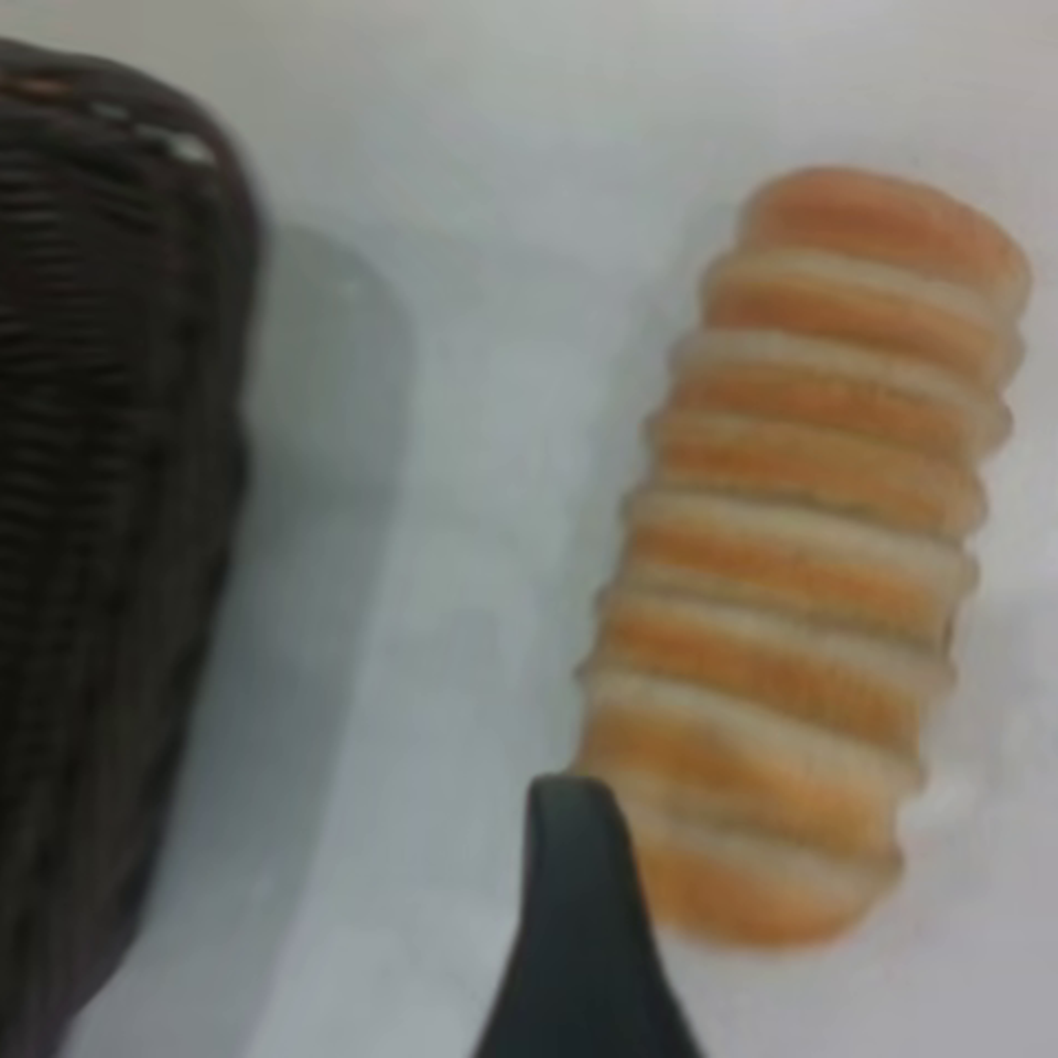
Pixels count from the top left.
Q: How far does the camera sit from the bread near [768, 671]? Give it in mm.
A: It's roughly 233 millimetres from the lens.
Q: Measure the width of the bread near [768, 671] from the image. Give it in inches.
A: About 2.4 inches.
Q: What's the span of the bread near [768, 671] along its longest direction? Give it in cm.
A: My estimate is 14.1 centimetres.
